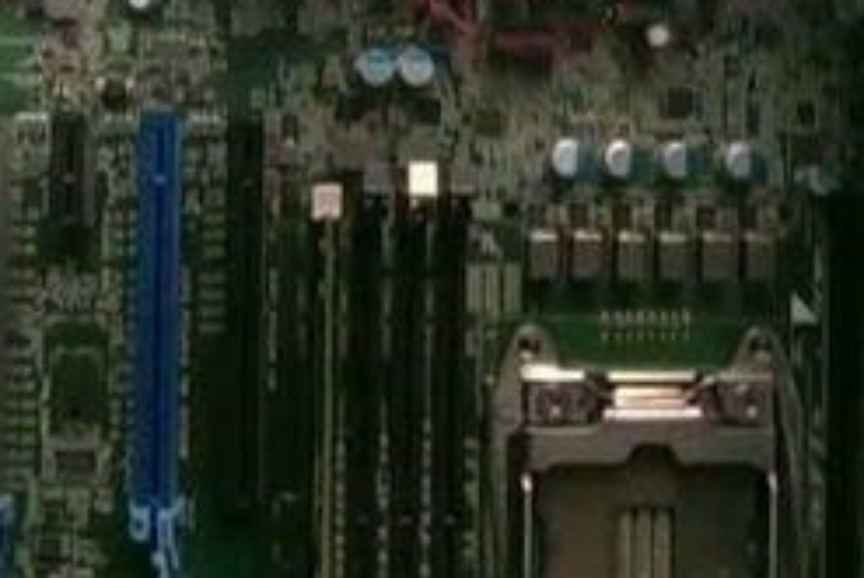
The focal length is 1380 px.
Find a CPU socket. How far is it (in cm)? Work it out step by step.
Pixel: (655, 527)
Opposite edges: (517, 548), (796, 530)
Size in pixels = sqrt((796 - 517)^2 + (548 - 530)^2) = 280 px
True size: about 6.8 cm
Depth = focal length * true size / size in pixels = 1380 * 6.8 / 280 = 33.5 cm
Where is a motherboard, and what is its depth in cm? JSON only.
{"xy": [204, 345], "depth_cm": 32.8}
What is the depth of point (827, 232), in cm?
33.2
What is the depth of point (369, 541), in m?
0.325
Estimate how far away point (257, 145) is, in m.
0.319
